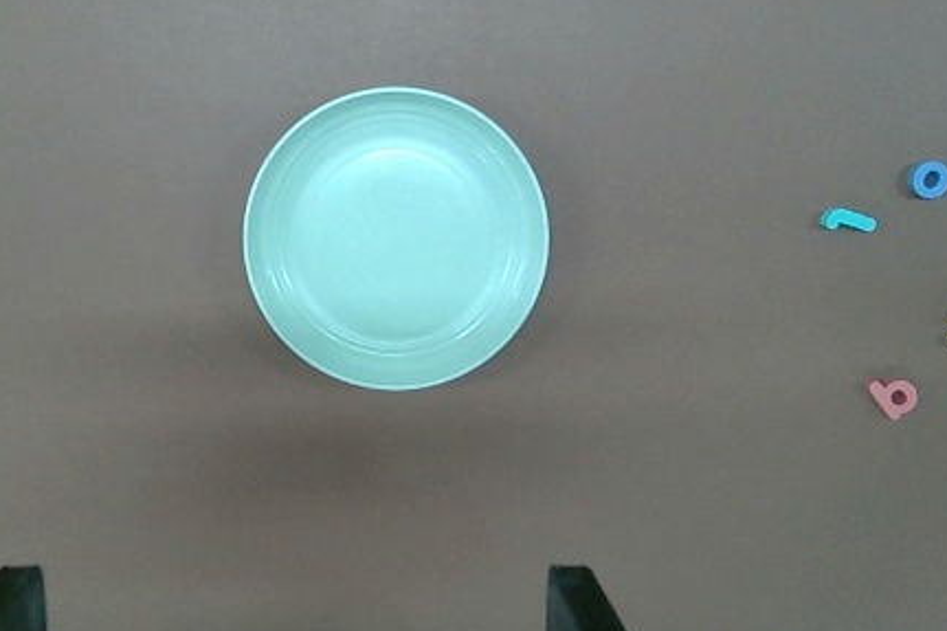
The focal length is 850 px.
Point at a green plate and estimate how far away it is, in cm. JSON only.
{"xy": [396, 229], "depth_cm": 57.0}
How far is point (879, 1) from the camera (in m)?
0.55
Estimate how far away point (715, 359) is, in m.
0.58
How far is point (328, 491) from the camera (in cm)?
60.2
